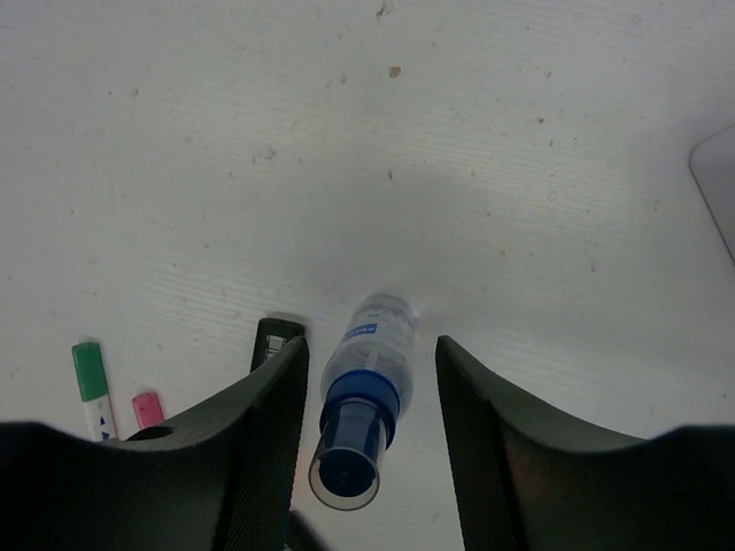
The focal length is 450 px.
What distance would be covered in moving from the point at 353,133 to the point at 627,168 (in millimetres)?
128

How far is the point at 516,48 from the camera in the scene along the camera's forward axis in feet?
0.66

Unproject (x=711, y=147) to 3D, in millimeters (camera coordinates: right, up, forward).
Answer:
(143, 58, 190)

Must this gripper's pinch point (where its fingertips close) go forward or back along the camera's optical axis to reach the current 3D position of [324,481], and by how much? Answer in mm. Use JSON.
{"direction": "back", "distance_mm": 33}

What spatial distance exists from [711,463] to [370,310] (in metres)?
0.18

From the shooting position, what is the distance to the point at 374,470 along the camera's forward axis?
117 millimetres

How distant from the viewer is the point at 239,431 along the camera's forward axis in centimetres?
7.8

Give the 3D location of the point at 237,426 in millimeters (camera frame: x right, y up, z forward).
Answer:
(-25, -25, 80)

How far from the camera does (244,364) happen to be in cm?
24.2

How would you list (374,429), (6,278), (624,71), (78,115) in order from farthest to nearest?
1. (6,278)
2. (78,115)
3. (624,71)
4. (374,429)

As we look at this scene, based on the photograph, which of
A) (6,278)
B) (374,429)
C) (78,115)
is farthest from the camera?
(6,278)

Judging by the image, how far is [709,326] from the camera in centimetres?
21.6

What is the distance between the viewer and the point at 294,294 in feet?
0.76

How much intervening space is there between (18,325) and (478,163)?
264 mm

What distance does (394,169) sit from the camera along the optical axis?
0.708 ft

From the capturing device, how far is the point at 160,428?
0.260 feet

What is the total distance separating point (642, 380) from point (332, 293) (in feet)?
0.53

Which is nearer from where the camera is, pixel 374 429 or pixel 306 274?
pixel 374 429

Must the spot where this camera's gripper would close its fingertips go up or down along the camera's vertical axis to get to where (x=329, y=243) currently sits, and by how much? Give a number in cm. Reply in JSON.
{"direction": "up", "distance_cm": 3.7}

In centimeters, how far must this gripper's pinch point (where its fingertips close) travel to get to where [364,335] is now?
2.0

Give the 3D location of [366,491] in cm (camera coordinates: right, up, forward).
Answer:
(-0.3, -5.5, 11.7)

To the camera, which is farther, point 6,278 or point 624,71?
point 6,278

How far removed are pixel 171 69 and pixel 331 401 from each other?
0.594 feet

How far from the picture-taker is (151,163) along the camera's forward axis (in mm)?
226

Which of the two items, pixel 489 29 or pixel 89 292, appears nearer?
pixel 489 29

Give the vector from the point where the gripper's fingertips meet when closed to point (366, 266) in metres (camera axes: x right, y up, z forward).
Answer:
(-0.003, 0.026, 0.076)

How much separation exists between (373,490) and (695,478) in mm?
96
